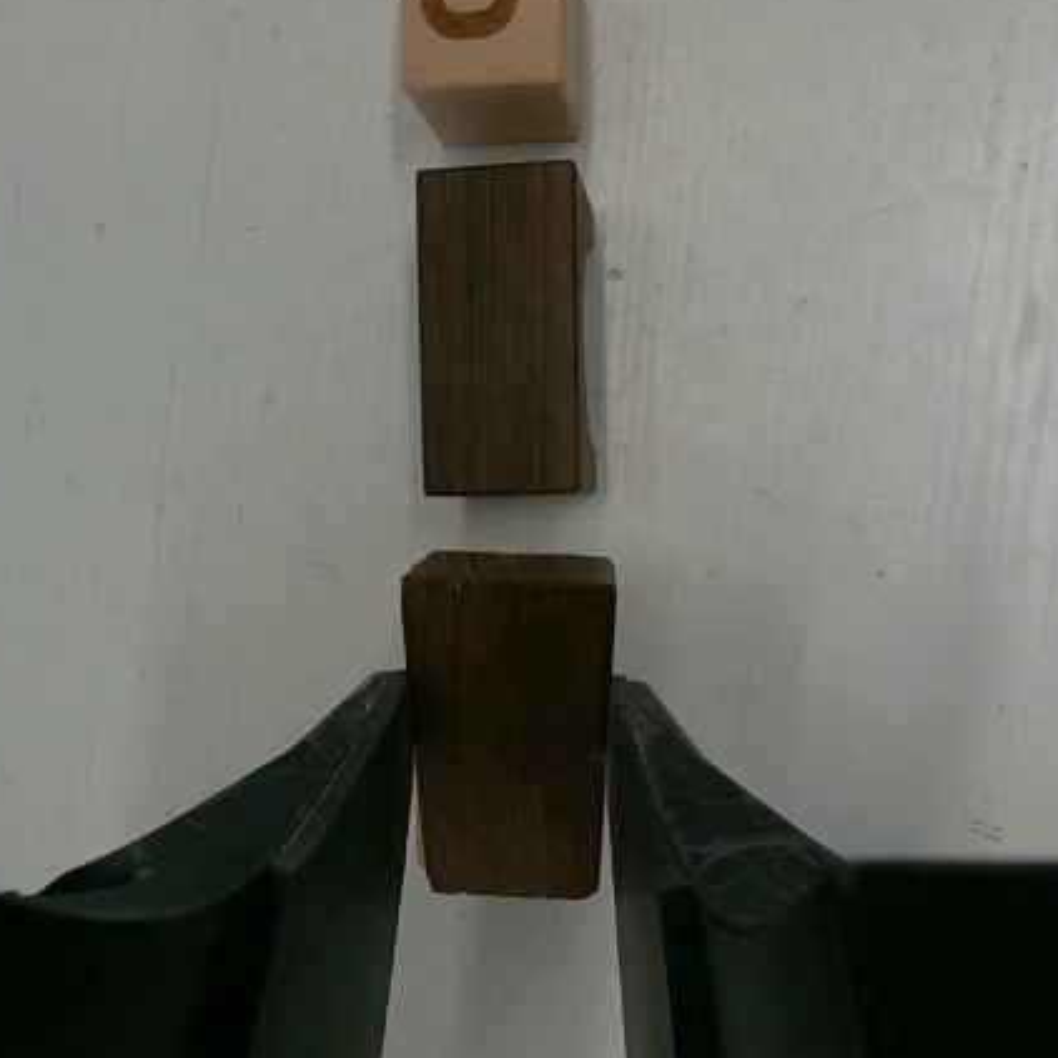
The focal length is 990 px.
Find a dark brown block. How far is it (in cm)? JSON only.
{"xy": [502, 231], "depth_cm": 17.7}
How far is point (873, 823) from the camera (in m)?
0.206
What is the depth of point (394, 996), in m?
0.227
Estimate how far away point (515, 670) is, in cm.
14.2
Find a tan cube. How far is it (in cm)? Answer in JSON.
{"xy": [492, 51], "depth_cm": 17.4}
